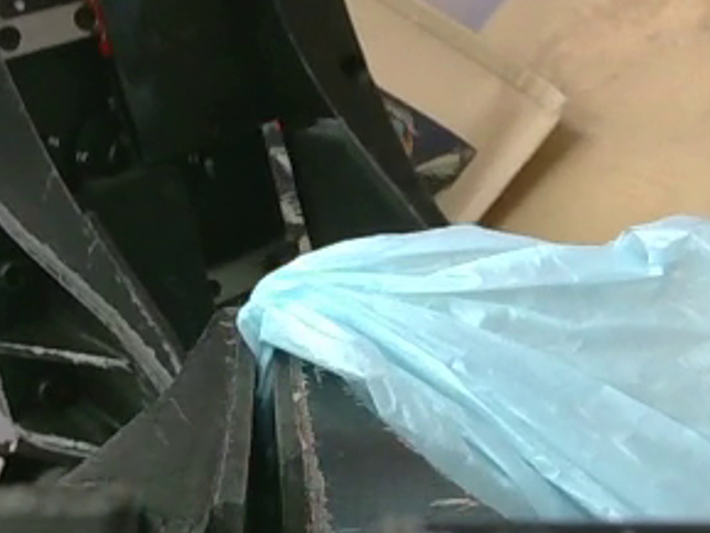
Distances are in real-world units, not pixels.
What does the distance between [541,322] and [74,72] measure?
0.458 ft

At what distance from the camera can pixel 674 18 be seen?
59.8cm

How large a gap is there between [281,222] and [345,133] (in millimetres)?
50

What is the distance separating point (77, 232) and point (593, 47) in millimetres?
516

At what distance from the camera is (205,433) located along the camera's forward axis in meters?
0.095

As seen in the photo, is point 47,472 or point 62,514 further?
point 47,472

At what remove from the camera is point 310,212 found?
244 millimetres

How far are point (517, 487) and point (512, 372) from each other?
0.057 feet

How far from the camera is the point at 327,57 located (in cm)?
23.7

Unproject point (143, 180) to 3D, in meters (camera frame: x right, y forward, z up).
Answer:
(-0.052, 0.236, 0.021)

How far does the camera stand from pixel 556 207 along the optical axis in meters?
0.562

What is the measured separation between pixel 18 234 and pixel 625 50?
0.502 meters

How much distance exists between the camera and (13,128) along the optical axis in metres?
0.198

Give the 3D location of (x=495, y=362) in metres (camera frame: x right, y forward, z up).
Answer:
(0.019, 0.135, -0.013)

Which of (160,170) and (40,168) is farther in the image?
(160,170)

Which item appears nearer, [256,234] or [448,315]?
[448,315]

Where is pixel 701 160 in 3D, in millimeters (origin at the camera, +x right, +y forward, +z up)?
(173, 497, 53)

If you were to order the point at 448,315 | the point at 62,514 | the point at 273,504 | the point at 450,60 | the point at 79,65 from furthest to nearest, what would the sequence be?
the point at 450,60 → the point at 79,65 → the point at 448,315 → the point at 273,504 → the point at 62,514

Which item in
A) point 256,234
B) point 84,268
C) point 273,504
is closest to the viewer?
point 273,504

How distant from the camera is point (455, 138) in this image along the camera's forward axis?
0.566m

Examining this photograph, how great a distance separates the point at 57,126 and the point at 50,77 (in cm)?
1.2

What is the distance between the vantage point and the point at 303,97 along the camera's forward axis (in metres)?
0.237

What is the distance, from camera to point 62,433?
0.219m
